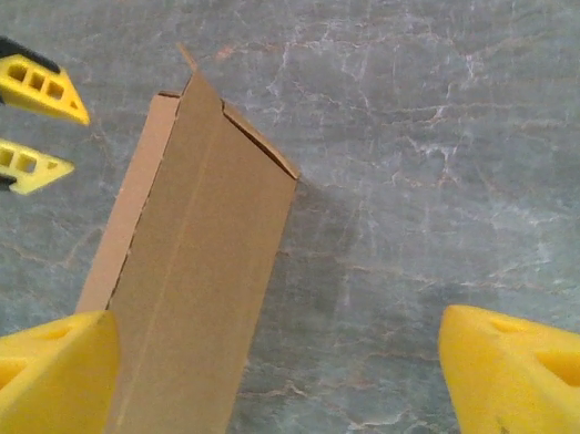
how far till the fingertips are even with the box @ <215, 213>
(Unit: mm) 127 mm
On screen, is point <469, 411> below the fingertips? yes
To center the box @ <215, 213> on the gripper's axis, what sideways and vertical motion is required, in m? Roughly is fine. left: 0.03 m, then down: 0.05 m
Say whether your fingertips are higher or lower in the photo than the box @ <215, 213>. lower
